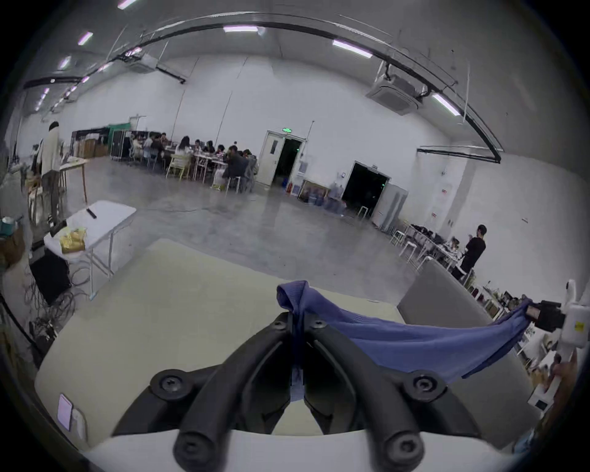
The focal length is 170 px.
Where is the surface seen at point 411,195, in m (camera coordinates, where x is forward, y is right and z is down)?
(6.299, 4.978, -1.770)

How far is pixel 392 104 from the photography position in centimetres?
264.7

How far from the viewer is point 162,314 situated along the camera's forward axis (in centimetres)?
60.6

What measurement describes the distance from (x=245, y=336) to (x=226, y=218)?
2.551m

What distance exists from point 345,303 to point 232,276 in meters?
0.777

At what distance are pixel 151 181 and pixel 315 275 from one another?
444.8 cm

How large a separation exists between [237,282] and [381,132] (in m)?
7.206

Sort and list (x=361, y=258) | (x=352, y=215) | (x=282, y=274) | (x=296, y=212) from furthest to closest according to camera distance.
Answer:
(x=352, y=215)
(x=296, y=212)
(x=361, y=258)
(x=282, y=274)

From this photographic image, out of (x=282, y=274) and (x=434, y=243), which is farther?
(x=434, y=243)

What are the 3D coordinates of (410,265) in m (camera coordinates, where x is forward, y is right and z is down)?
(3.870, 2.983, 0.762)

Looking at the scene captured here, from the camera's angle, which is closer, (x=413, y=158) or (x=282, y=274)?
(x=282, y=274)

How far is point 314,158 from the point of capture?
6056mm

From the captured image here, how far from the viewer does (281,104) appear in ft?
17.218

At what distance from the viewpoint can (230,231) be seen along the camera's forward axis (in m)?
2.564

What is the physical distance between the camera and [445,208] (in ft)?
17.708

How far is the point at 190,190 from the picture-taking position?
358.6 cm

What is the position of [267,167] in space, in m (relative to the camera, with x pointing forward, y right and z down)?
(6.334, -1.079, -2.677)

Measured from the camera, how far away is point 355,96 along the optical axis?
494.8cm

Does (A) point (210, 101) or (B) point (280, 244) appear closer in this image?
(B) point (280, 244)

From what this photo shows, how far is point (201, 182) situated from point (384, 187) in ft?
21.842

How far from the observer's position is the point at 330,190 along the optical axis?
238.86 inches

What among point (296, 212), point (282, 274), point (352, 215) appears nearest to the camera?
point (282, 274)

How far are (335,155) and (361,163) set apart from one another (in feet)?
3.550
